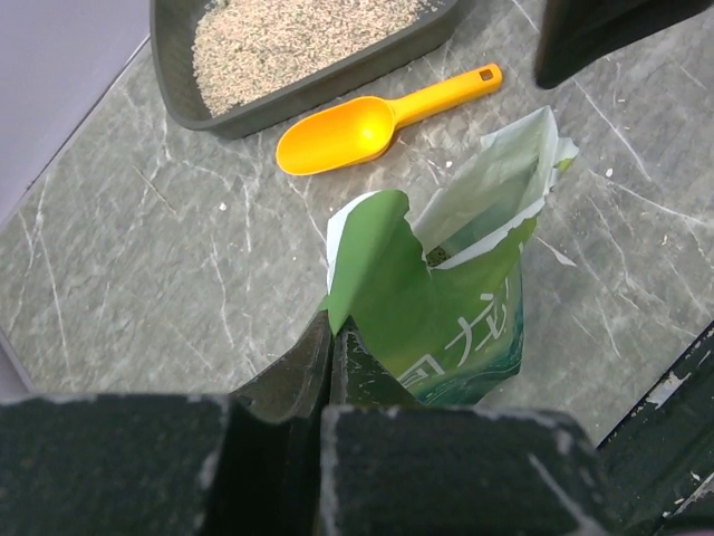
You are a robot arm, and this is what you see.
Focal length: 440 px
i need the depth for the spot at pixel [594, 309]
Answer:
367 millimeters
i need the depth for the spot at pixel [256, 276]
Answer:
472 millimeters
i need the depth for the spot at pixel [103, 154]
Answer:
584 millimeters
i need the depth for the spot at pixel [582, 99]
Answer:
406 millimeters
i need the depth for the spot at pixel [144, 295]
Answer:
513 millimeters
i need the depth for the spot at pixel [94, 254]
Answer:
552 millimeters
